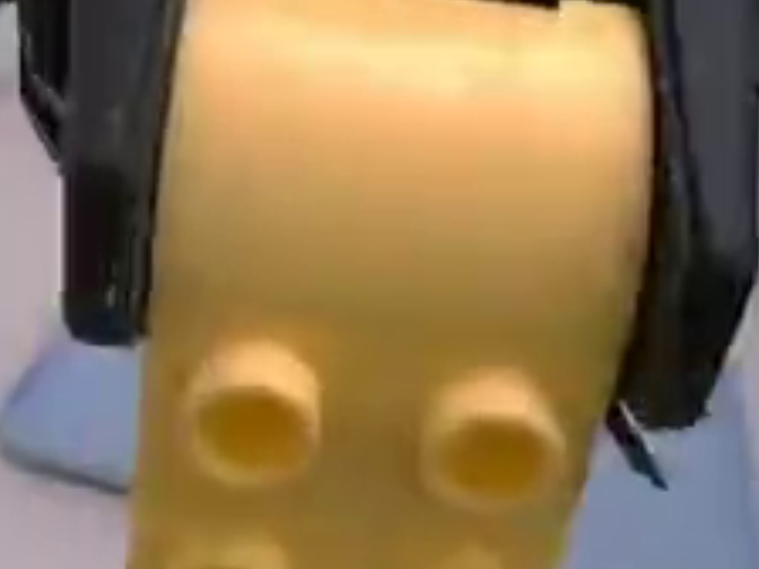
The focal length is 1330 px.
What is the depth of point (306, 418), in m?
0.083
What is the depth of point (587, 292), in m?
0.084
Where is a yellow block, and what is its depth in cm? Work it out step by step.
Pixel: (404, 171)
Opposite edges: (155, 294), (622, 352)
Size in the image = sqrt((622 - 155)^2 + (352 - 294)^2) = 471 px
Real size ≈ 3.0 cm
Distance from the camera = focal length * real size / size in the image = 1330 * 3.0 / 471 = 8.5 cm
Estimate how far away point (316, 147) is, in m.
0.083
